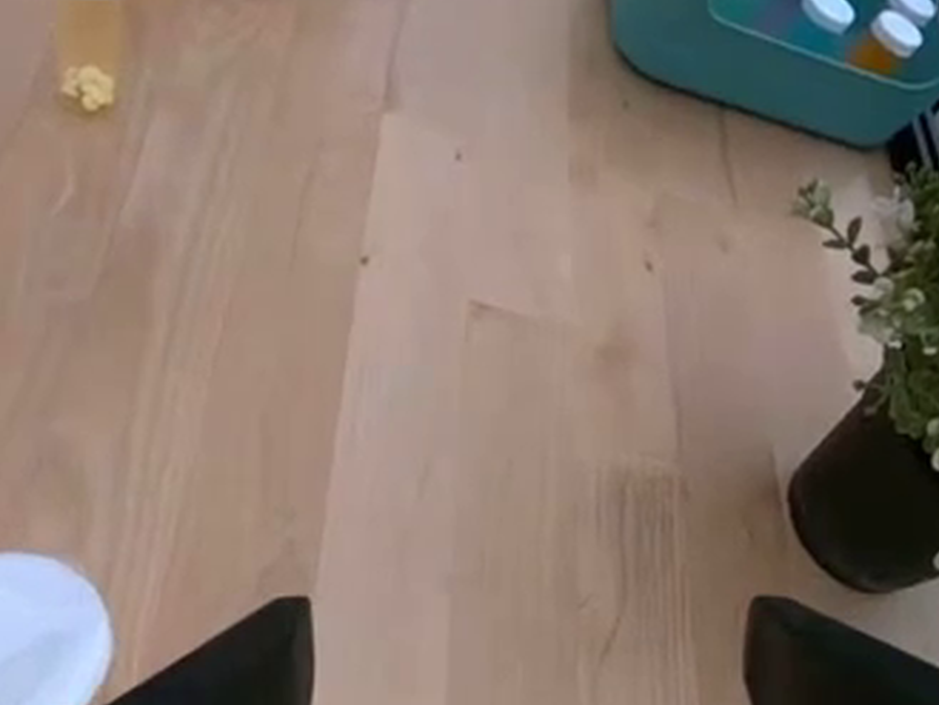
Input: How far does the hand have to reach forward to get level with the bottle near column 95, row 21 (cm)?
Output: 27.6 cm
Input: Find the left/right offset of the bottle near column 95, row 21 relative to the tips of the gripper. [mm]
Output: 136 mm left
